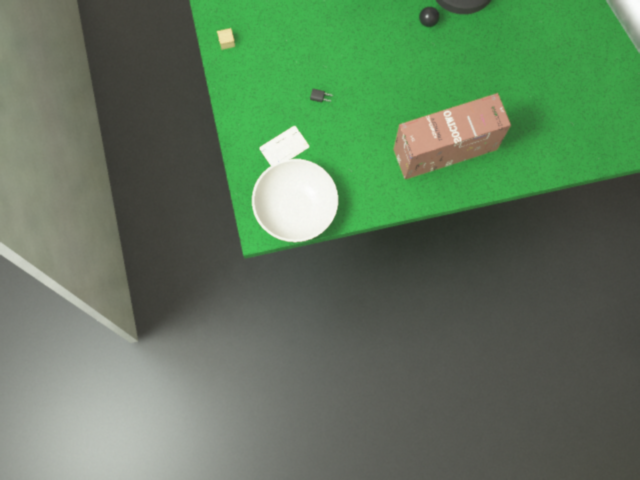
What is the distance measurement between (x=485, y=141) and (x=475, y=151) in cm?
4.9

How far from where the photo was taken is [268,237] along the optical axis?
6.087 ft

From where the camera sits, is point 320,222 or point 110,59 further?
point 110,59

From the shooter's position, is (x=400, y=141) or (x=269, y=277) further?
(x=269, y=277)

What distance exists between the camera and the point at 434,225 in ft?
8.287

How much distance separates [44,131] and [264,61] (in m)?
0.466

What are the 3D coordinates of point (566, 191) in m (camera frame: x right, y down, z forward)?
(0.670, -0.132, 2.550)

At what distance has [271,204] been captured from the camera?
6.115ft

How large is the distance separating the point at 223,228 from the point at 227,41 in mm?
710

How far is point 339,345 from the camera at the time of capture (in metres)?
2.448

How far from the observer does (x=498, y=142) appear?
6.069 ft

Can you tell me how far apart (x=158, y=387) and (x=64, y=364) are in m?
0.253

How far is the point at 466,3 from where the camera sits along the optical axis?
193.9 centimetres

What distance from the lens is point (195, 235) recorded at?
251.8 centimetres

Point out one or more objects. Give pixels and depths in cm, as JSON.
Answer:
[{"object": "card", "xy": [284, 146], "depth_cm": 190.0}, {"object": "block", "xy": [226, 38], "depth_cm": 192.7}]

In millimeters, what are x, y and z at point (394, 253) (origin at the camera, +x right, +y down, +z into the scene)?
(199, 36, 2507)

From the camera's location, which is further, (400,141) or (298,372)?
(298,372)

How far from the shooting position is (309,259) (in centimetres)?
250.3
